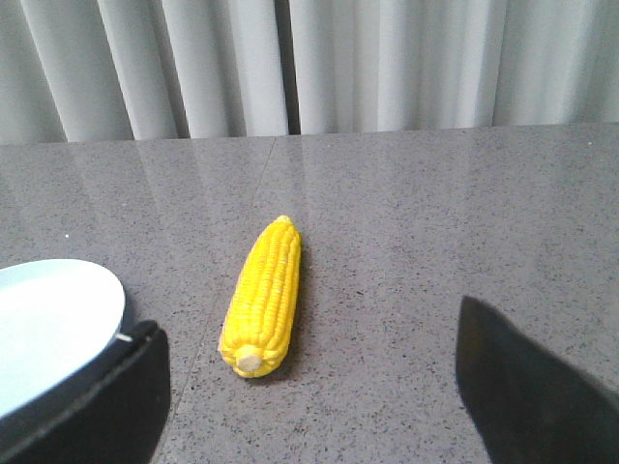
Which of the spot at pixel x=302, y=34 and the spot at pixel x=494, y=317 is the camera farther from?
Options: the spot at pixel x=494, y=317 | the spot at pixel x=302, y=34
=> the spot at pixel x=302, y=34
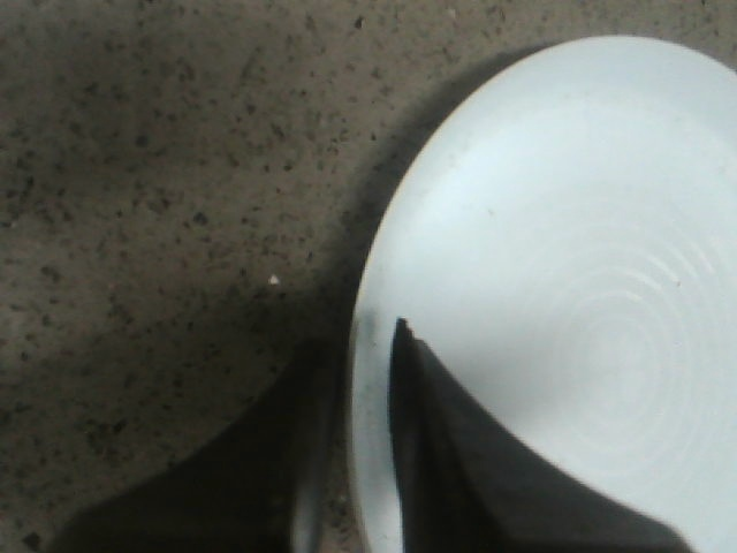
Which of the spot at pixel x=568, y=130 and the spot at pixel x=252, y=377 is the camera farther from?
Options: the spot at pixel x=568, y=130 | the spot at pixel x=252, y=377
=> the spot at pixel x=568, y=130
